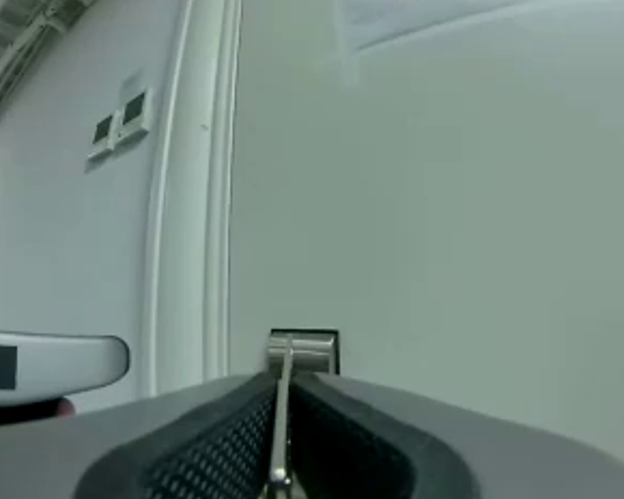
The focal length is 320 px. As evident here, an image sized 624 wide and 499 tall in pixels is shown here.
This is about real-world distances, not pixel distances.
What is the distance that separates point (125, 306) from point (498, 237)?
1.518ft

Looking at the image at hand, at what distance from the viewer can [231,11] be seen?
0.418 meters

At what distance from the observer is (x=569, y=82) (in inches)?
8.40

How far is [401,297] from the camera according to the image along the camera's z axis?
263mm

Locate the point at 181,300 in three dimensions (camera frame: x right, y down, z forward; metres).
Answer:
(-0.148, 0.060, 0.355)

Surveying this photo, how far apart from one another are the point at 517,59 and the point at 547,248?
0.167m

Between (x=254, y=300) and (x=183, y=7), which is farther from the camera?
(x=183, y=7)

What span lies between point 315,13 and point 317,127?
0.169 meters

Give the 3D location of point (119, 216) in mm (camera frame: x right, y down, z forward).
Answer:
(-310, -50, 471)

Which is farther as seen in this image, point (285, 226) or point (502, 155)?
point (285, 226)

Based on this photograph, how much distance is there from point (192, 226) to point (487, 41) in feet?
1.204

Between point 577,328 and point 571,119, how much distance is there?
0.525 feet

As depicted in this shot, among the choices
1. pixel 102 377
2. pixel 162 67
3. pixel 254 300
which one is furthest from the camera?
pixel 162 67

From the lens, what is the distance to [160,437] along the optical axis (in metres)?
0.064

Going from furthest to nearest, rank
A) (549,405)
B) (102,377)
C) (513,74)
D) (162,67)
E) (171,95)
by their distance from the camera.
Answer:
(162,67)
(171,95)
(513,74)
(549,405)
(102,377)

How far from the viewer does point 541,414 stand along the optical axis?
201 mm

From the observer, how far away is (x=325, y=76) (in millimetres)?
326

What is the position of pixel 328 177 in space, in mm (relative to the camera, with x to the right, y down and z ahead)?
(16, -70, 309)

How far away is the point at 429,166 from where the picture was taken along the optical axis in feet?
0.869

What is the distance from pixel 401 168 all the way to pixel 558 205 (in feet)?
0.428

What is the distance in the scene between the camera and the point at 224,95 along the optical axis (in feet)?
1.285

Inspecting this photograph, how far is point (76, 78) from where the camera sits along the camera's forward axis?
726 millimetres

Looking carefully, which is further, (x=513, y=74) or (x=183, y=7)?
(x=183, y=7)
